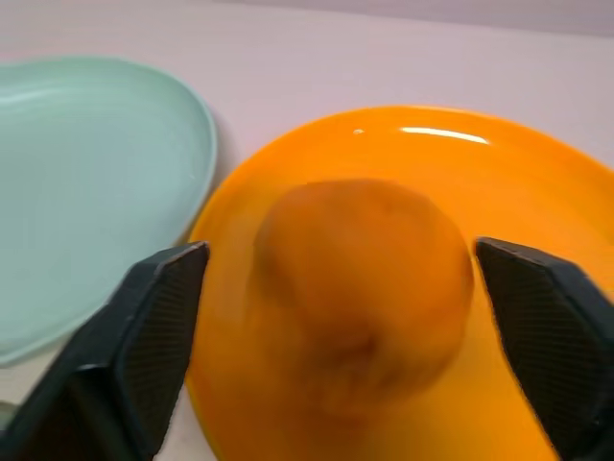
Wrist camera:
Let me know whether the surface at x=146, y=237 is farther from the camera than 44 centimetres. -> no
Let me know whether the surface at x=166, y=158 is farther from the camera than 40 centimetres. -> no
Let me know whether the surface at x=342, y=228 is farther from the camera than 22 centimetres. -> no
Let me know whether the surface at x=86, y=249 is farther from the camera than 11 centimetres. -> yes
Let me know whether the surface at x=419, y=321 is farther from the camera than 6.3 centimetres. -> yes
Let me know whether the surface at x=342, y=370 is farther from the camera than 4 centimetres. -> yes
